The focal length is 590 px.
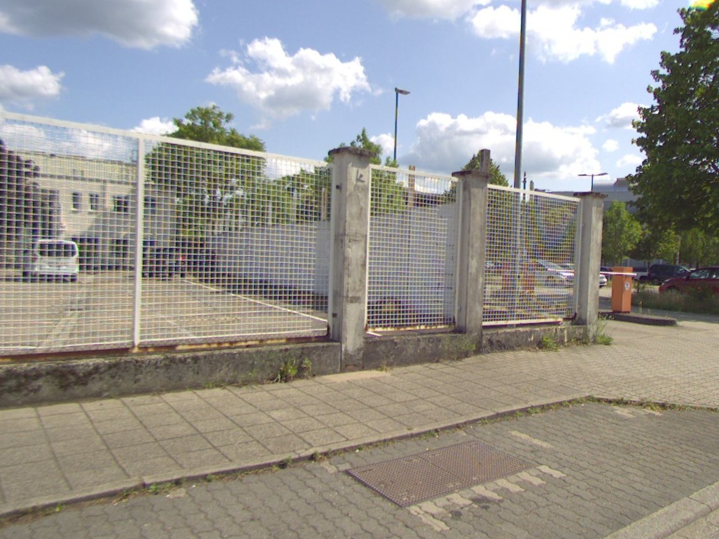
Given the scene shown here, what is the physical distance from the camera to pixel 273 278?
6259 millimetres

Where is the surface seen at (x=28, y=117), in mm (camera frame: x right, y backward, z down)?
(-2634, -5083, -1177)

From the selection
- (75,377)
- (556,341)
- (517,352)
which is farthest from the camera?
(556,341)

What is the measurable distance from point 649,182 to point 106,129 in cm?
1914

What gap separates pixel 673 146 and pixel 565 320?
1427cm

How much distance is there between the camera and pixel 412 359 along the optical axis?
23.4ft

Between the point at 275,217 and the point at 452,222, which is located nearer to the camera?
the point at 275,217

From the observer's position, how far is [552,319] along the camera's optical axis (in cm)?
882

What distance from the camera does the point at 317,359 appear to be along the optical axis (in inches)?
252

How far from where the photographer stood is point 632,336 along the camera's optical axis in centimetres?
1014

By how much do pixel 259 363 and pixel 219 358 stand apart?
40 centimetres

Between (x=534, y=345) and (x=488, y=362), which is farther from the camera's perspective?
(x=534, y=345)

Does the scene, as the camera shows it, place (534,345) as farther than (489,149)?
No

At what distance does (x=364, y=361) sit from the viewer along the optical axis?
6715 millimetres

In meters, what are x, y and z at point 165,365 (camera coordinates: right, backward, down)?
(-1.73, -5.57, 0.84)

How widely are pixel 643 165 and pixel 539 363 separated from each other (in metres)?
18.8

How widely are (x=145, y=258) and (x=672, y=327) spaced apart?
34.4 feet

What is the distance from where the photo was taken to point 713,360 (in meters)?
7.97

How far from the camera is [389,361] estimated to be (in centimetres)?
690

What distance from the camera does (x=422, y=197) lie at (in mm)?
7293

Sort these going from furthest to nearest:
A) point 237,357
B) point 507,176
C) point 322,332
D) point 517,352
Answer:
point 507,176 → point 517,352 → point 322,332 → point 237,357

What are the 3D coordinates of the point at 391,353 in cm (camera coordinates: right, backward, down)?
(39, -695, 95)

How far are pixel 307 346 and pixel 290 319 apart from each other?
1.09 ft
